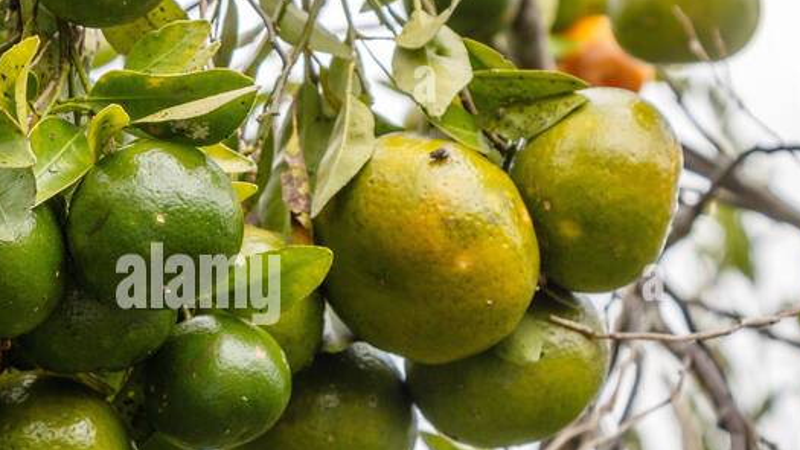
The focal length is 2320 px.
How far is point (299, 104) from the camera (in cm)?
85.4
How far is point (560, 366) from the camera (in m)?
0.82
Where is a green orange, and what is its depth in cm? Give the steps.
Location: (428, 250)
Edges: (377, 141), (477, 350)
Span in the image = √((477 − 377)² + (350 − 141)²) = 232 px
True span ≈ 7.8 cm
Depth = focal length × true span ÷ span in the image = 2320 × 7.8 ÷ 232 = 78.0 cm
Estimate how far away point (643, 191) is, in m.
0.81
